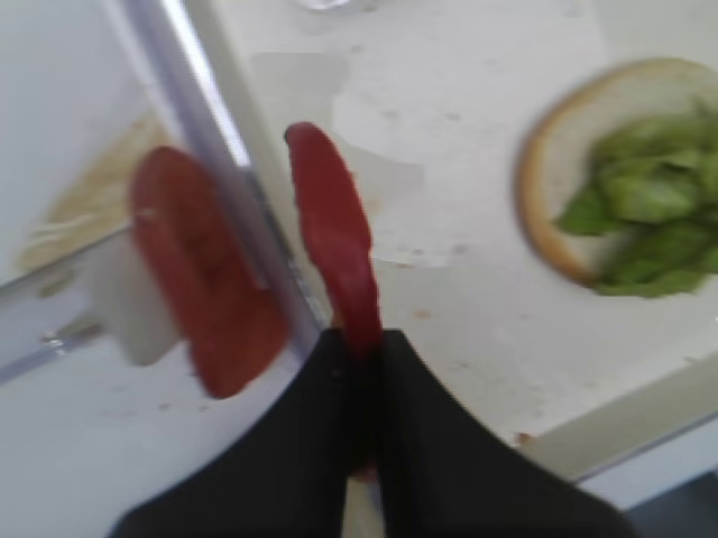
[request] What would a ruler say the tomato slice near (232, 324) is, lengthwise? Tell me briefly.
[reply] Roughly 0.083 metres.
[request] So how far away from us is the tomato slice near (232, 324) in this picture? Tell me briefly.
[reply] Maybe 0.179 metres.
